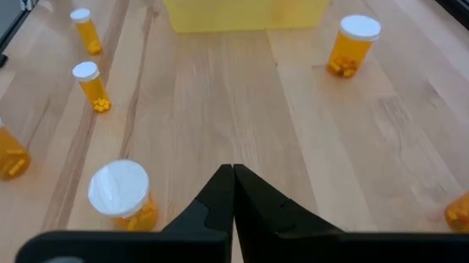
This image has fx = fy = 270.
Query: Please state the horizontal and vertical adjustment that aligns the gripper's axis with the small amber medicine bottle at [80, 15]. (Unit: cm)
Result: 18.0 centimetres left, 6.8 centimetres up.
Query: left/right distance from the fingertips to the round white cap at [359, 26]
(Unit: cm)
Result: 17.0 centimetres right.
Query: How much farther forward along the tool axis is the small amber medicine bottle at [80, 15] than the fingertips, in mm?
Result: About 300 millimetres.
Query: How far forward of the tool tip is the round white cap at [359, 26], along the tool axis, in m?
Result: About 0.242 metres.
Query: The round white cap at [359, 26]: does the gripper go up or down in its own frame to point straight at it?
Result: Up.
